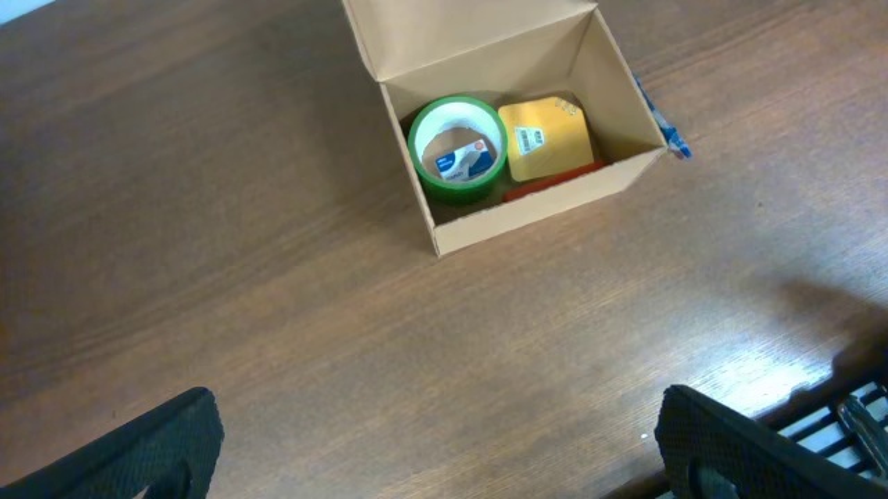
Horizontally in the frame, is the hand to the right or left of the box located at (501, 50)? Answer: left
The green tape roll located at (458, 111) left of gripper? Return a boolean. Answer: false
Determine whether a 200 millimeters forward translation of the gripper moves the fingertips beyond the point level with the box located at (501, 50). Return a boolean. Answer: false
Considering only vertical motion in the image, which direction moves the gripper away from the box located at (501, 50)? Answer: down
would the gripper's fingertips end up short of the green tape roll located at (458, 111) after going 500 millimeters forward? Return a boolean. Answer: false
